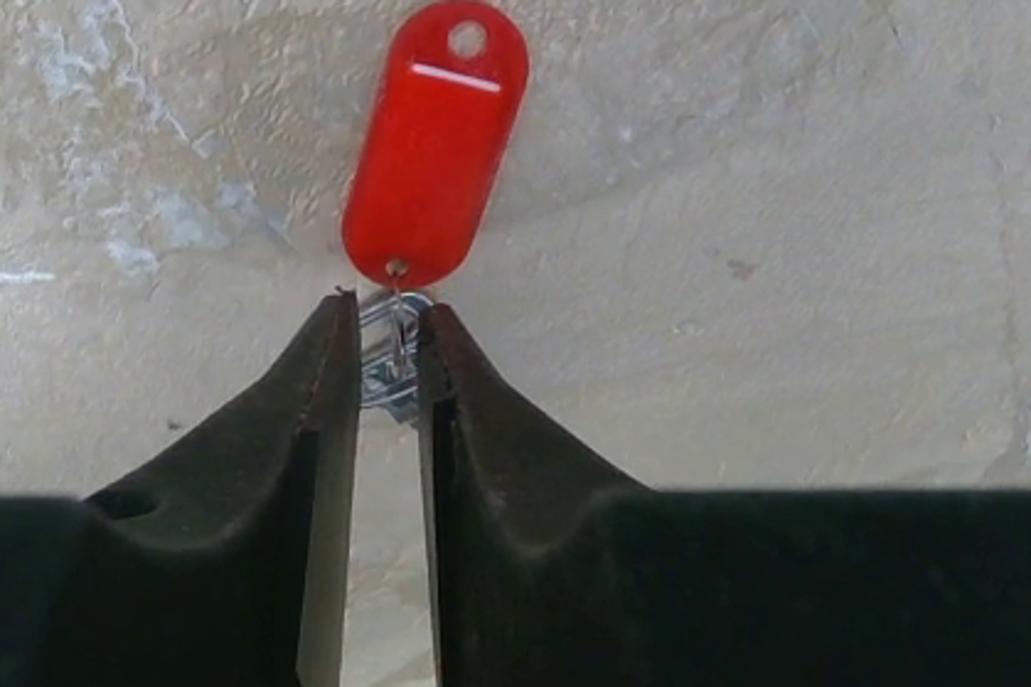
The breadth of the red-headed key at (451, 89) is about 21 millimeters.
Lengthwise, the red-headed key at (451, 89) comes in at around 48 millimeters.
